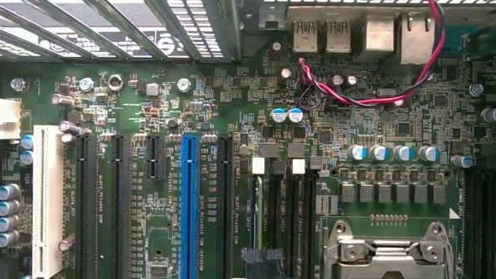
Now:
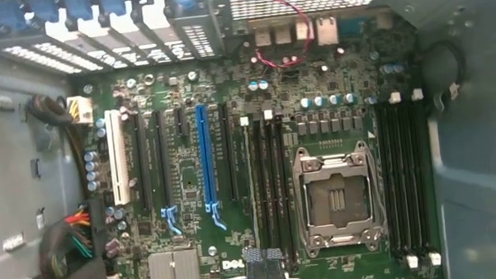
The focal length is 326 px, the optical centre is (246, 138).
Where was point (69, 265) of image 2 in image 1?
out of view
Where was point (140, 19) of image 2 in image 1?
out of view
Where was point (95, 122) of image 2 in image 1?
[21, 139]
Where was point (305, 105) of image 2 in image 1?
[358, 156]
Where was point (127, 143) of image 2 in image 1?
[69, 177]
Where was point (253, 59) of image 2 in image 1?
[285, 72]
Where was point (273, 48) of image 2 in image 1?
[319, 58]
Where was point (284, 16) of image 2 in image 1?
[349, 7]
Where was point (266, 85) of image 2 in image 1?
[299, 116]
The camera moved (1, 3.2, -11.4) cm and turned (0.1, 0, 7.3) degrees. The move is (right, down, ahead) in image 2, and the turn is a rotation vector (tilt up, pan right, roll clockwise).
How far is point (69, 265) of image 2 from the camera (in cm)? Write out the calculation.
Same point in image 1: out of view, so can't triangulate
Depth ≈ 26.7 cm
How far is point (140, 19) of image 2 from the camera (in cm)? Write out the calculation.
Same point in image 1: out of view, so can't triangulate
Depth ≈ 19.9 cm
